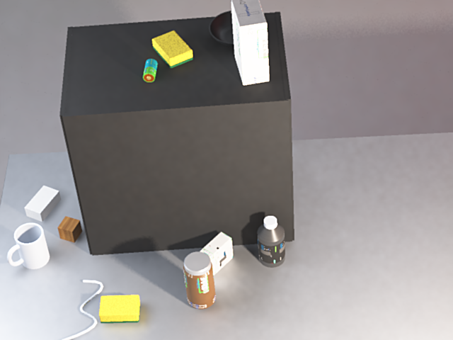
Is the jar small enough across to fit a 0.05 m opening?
no

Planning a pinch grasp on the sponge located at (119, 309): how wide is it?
0.06 m

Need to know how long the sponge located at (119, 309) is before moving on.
0.09 m

